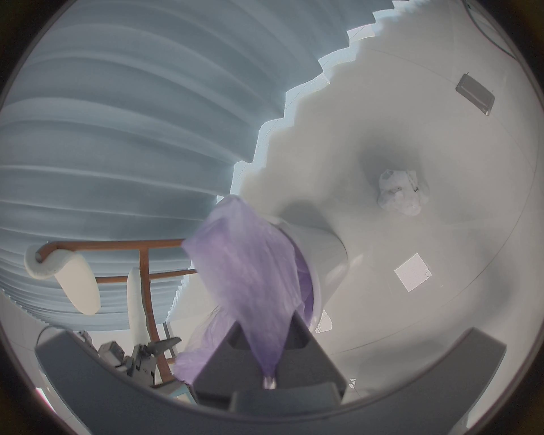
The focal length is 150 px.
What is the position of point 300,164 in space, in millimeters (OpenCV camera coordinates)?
(96, -180, 464)

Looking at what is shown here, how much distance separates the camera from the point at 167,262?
80.7 centimetres

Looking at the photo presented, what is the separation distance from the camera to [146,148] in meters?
0.379

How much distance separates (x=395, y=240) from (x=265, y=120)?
0.599 m

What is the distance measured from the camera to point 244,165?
666mm

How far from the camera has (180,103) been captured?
1.086 feet

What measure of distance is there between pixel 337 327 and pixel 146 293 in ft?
1.923

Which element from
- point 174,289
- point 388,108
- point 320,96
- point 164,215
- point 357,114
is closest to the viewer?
point 388,108

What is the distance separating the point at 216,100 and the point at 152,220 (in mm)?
611

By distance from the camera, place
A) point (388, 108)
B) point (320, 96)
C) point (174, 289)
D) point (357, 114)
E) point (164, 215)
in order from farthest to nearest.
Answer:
point (174, 289) > point (164, 215) > point (320, 96) > point (357, 114) > point (388, 108)

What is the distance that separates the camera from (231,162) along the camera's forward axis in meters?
0.632

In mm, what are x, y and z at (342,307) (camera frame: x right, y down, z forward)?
(195, 242, 338)

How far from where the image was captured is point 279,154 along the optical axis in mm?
526

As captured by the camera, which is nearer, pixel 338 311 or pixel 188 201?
pixel 338 311

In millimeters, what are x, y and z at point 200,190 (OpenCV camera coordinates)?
(-290, -117, 562)

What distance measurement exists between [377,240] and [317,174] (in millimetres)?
248

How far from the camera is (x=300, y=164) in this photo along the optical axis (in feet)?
1.517

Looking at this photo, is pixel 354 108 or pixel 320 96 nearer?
pixel 354 108

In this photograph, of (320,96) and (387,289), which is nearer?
(387,289)

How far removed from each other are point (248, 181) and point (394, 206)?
1.805 feet

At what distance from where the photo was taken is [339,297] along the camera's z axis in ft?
1.146

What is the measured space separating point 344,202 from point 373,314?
0.990 feet

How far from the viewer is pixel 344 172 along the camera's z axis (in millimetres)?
365
